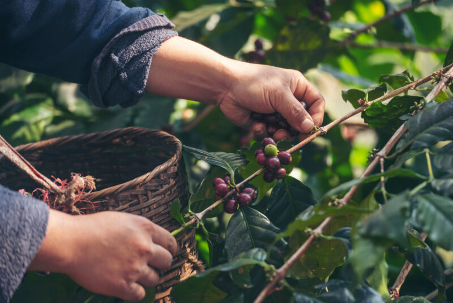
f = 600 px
Range to the green leaf at (371,180)? 0.733 meters
Range to the spot at (81,230)? 0.748 meters
Range to the spot at (24,17)? 0.939 meters
